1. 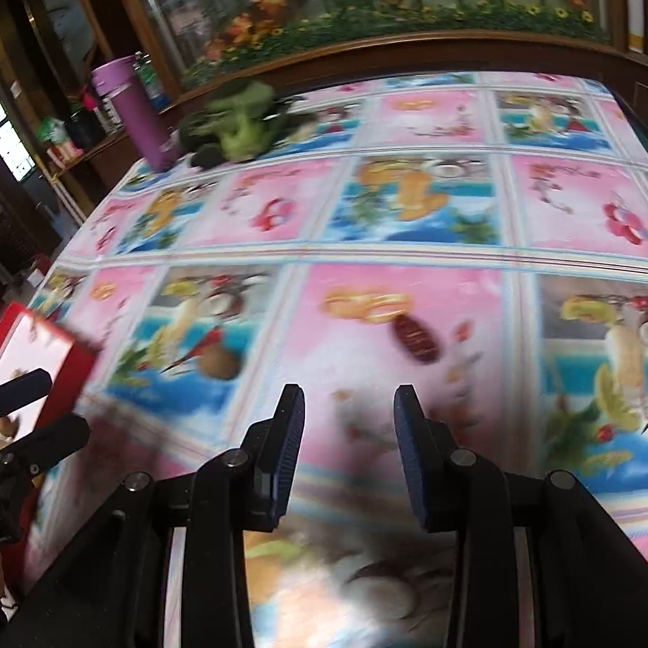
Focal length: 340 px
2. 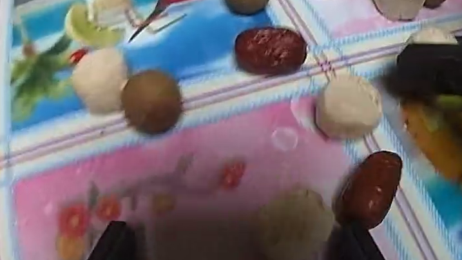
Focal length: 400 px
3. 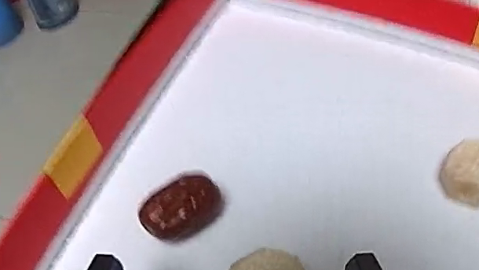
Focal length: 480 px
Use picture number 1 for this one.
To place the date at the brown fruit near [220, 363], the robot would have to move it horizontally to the left in the image.
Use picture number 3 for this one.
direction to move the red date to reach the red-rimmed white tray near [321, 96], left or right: right
